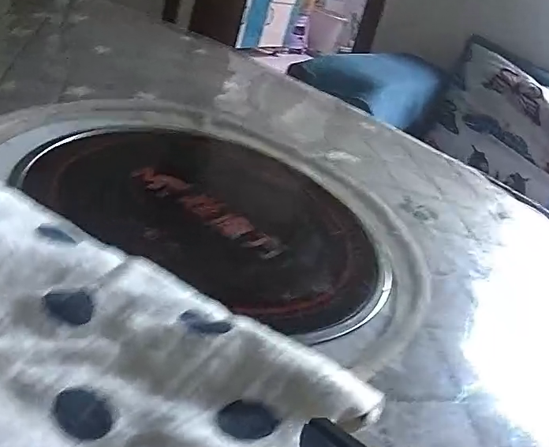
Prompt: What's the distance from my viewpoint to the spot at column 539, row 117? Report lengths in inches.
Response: Approximately 68.9 in.

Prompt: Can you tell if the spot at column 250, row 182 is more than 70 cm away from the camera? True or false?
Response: False.

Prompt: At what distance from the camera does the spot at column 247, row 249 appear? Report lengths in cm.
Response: Approximately 34.9 cm.

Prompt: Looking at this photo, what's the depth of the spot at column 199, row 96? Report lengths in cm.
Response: Approximately 56.4 cm.

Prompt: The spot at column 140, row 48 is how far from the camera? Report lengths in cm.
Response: Approximately 66.3 cm.

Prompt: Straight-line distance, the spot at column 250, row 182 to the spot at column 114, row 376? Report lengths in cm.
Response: Approximately 25.7 cm.

